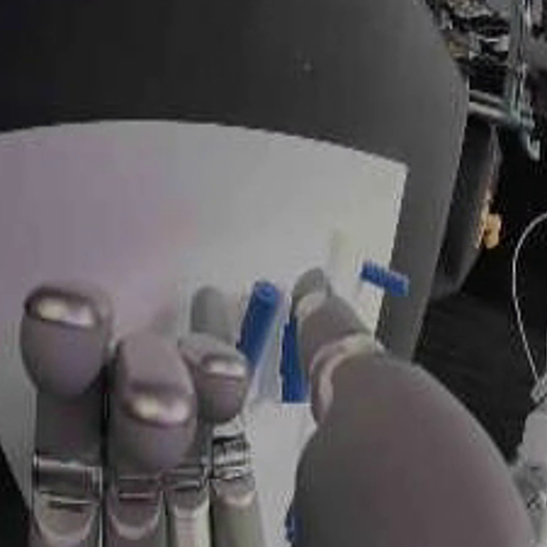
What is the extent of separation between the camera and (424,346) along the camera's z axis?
1794mm

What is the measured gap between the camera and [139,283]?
0.13m

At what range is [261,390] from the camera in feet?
0.70

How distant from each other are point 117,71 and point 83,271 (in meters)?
0.06

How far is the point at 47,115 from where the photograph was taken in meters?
0.09

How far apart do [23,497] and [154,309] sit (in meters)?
0.09

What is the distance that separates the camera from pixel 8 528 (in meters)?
0.09

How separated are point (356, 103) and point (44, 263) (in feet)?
0.74

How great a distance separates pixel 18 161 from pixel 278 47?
5.27 inches

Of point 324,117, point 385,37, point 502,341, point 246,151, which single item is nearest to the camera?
point 246,151

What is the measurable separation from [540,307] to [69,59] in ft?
10.85

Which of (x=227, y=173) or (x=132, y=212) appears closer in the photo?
(x=132, y=212)

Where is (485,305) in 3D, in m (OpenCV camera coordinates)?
(1.905, 0.124, 2.632)

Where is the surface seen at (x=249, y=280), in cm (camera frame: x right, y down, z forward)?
(-1.3, 0.3, 18.3)

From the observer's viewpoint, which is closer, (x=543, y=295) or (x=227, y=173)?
(x=227, y=173)

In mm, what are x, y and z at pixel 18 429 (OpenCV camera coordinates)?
(-95, 39, 92)

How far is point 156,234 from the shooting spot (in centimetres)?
13.2

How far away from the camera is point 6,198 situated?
0.08 m

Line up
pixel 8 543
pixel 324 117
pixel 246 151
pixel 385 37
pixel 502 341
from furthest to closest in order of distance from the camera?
1. pixel 502 341
2. pixel 385 37
3. pixel 324 117
4. pixel 246 151
5. pixel 8 543

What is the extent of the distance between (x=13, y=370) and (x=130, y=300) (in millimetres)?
51

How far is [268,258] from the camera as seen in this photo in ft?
0.63

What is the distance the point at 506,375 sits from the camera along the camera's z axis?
1.75 m

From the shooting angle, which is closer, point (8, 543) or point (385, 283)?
point (8, 543)
